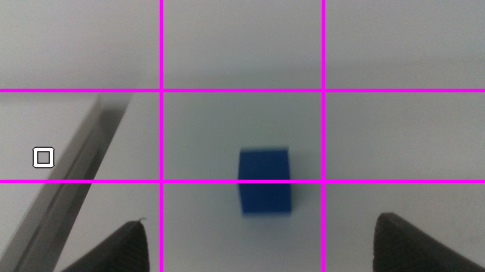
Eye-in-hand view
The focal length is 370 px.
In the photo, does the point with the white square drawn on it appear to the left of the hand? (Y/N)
Y
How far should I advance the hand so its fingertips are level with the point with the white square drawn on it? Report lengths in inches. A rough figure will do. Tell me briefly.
14 inches more.
